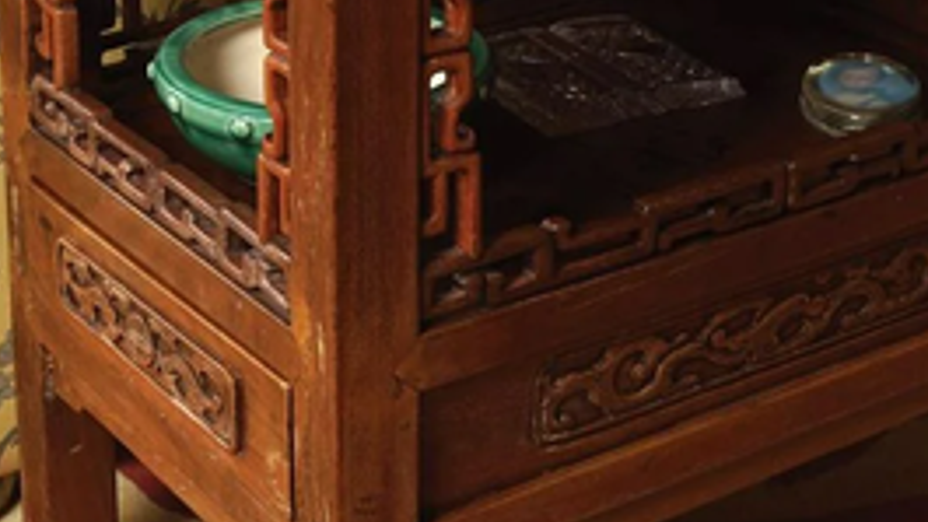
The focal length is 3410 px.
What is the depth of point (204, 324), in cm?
194.4
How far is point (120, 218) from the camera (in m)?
1.999
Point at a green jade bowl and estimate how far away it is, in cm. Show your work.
Location: (229, 82)
Edge pixels: (155, 89), (488, 57)
Apparent span = √((488 − 155)² + (89 − 57)²) = 335 px
Real span ≈ 19.7 cm
Depth = focal length × real span ÷ apparent span = 3410 × 19.7 ÷ 335 = 200.5 cm
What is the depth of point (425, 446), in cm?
190.5
